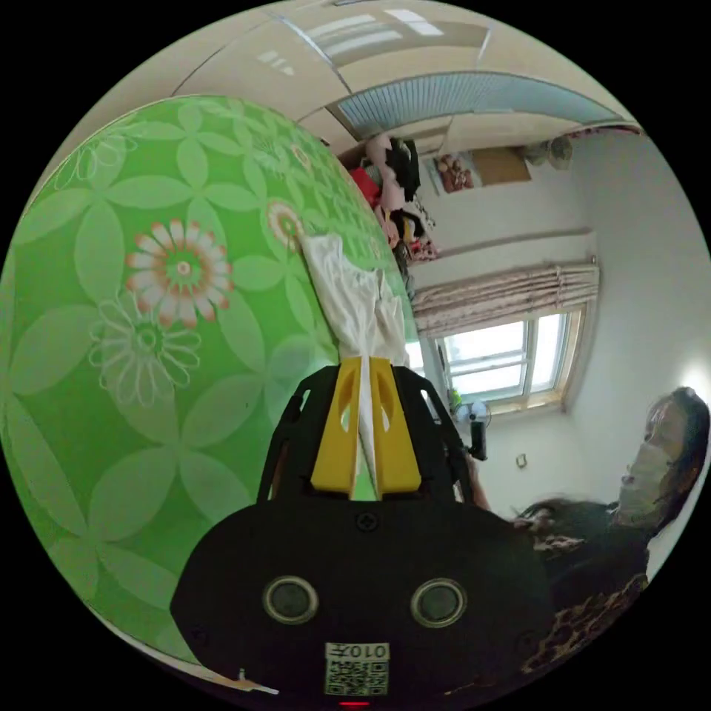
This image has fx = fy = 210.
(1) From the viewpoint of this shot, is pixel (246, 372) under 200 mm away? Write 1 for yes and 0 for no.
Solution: 1
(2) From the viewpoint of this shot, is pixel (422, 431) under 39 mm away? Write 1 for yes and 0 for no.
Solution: 0
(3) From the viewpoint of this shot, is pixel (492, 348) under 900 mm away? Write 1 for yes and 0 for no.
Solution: 0
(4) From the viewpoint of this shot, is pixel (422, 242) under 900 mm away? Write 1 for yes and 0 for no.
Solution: 0
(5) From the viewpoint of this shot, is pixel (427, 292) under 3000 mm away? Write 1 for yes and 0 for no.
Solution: 1
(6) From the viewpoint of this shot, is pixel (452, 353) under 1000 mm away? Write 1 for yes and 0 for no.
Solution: 0
